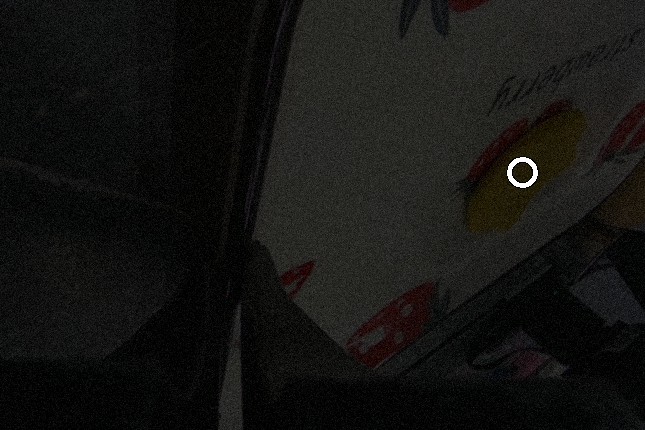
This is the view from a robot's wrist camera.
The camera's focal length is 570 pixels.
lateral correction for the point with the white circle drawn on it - Right
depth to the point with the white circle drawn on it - 0.252 metres
